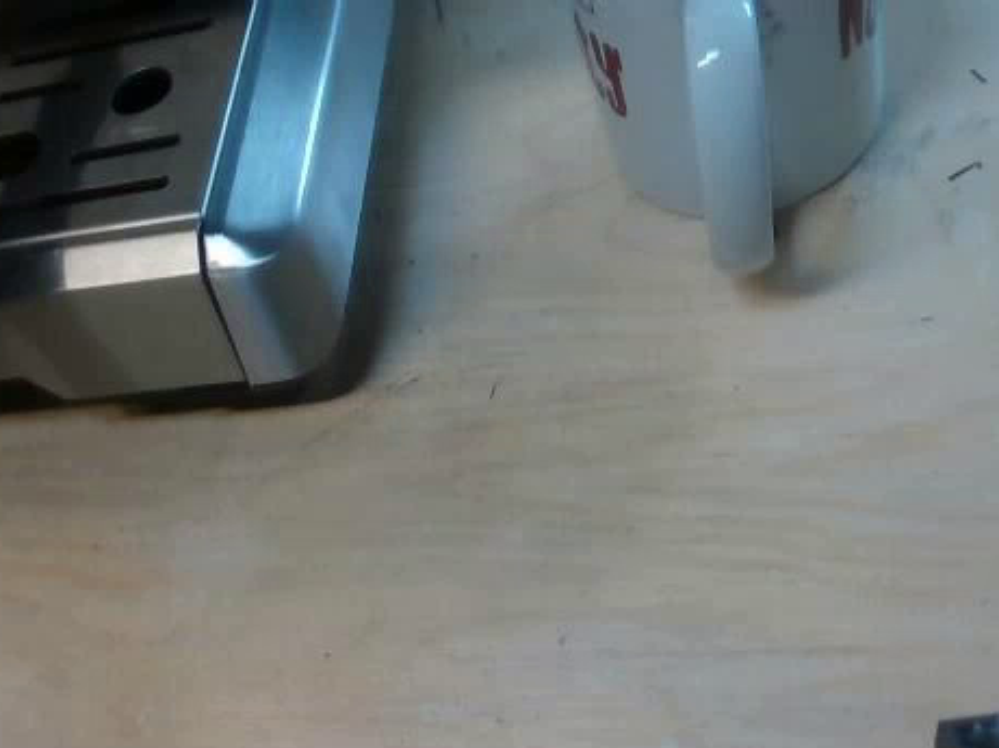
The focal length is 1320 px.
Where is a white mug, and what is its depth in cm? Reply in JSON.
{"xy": [735, 107], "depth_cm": 30.1}
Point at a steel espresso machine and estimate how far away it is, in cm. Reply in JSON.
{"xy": [100, 196], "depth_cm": 36.1}
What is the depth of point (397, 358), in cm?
37.7
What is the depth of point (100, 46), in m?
0.394
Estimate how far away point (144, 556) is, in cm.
36.3
